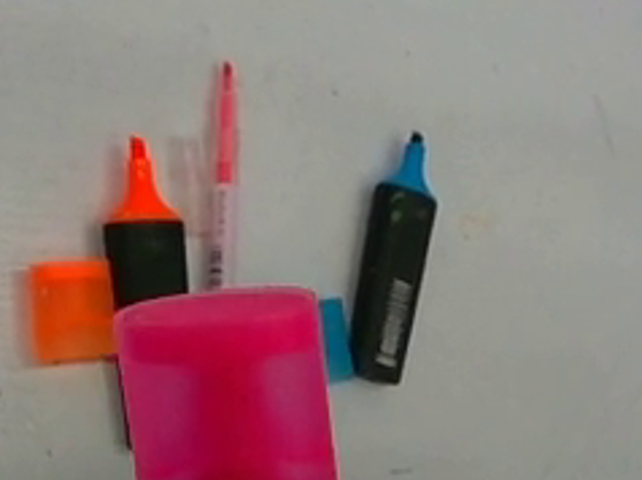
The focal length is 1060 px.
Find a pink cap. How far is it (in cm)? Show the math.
Pixel: (227, 395)
Endpoints: (133, 438), (331, 413)
Span in the image = sqrt((331 - 133)**2 + (438 - 413)**2) = 200 px
True span ~ 2.6 cm
Distance from the camera = focal length * true span / span in the image = 1060 * 2.6 / 200 = 13.8 cm
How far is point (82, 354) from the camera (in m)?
0.326
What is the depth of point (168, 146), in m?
0.360
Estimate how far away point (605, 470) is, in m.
0.477
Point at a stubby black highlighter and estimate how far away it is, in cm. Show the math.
Pixel: (400, 219)
Endpoints: (372, 377), (416, 133)
Span in the image = sqrt((416 - 372)**2 + (377 - 133)**2) = 248 px
True span ~ 9.9 cm
Distance from the camera = focal length * true span / span in the image = 1060 * 9.9 / 248 = 42.3 cm
